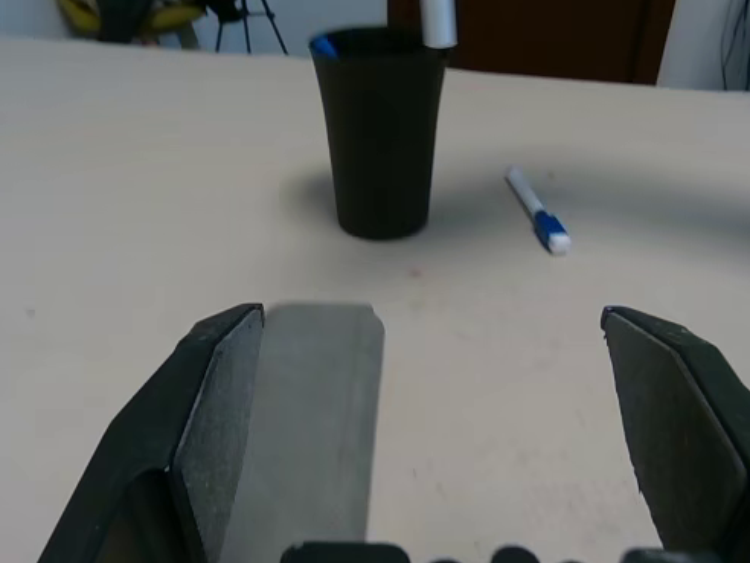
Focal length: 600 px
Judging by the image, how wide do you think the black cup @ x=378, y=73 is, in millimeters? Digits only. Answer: 63
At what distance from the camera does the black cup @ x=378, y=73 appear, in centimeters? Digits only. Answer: 30.6
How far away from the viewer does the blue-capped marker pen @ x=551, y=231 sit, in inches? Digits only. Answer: 14.1
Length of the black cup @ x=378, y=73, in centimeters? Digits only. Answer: 12.9
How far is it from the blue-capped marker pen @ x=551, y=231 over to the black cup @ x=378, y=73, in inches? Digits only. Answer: 5.5
